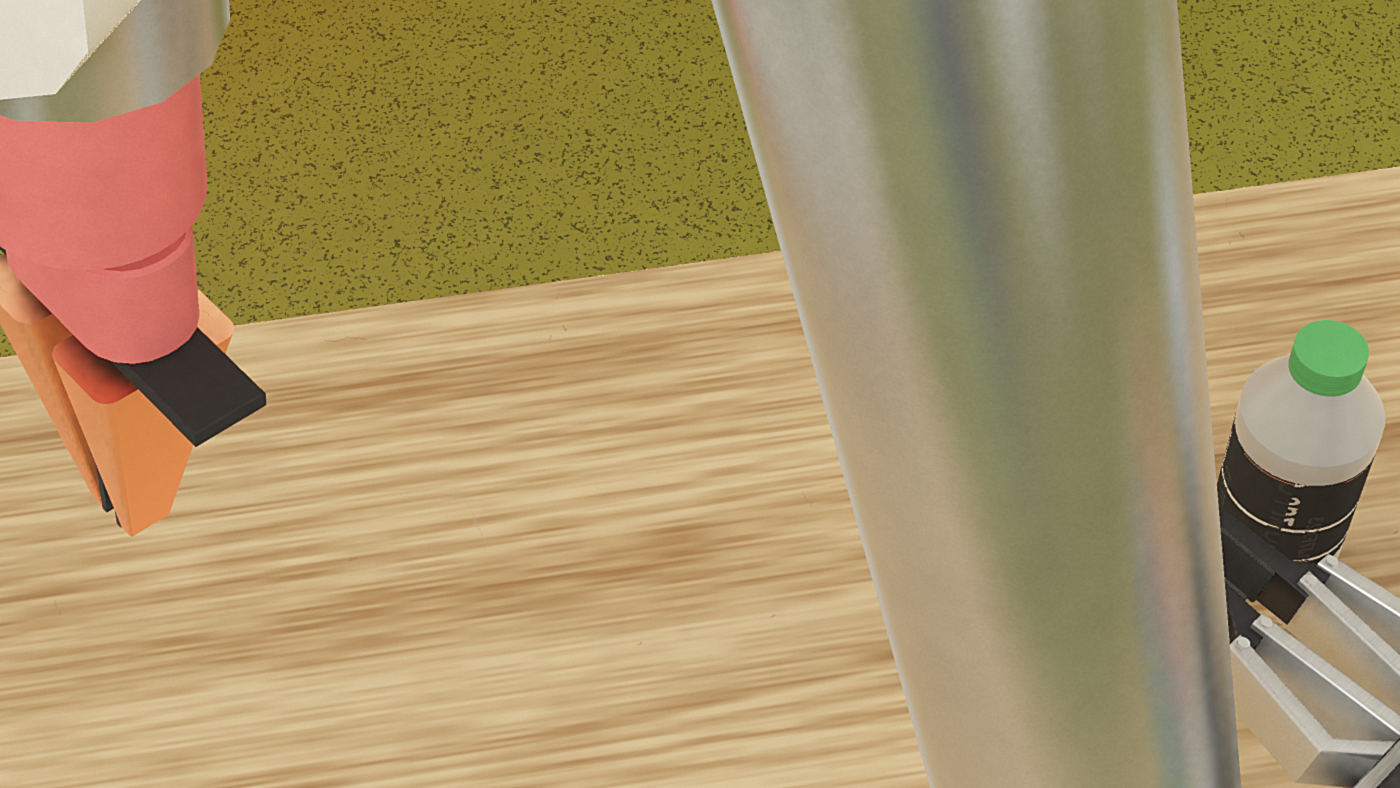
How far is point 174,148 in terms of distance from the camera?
1.710 ft

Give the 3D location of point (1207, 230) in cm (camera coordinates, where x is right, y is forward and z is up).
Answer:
(26.0, 108.6, 8.4)

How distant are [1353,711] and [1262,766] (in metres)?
0.15

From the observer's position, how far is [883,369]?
37.5cm

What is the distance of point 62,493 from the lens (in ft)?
3.32

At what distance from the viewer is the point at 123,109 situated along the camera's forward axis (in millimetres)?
488

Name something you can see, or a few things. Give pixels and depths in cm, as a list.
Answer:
- bottle (1304, 443): 87.6 cm

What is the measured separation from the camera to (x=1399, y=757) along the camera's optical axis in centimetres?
74.5

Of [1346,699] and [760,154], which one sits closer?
[760,154]

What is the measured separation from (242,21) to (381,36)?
0.15m

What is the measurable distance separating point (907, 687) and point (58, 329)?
263mm

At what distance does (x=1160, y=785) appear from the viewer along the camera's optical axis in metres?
0.47

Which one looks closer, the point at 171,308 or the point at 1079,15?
the point at 1079,15

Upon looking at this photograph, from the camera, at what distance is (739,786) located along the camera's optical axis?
90.2cm

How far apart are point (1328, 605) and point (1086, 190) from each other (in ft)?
1.57

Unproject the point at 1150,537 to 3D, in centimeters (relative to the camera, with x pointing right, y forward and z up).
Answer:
(8.7, 40.9, -2.8)

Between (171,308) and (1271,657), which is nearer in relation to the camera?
(171,308)

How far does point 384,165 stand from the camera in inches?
82.04
